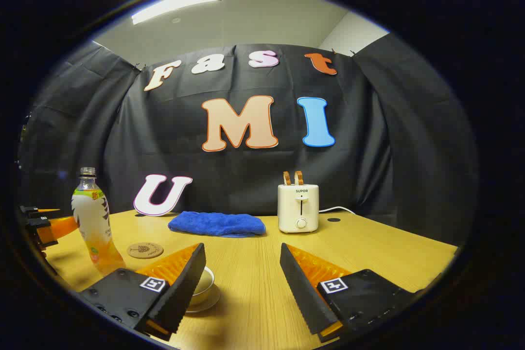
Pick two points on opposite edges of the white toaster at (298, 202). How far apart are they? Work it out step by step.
True span ≈ 13.0 cm
Edges: (277, 202), (319, 202)
Apparent span = 319 − 277 = 42 px
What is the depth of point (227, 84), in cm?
78.0
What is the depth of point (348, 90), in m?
0.63
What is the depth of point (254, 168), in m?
0.75
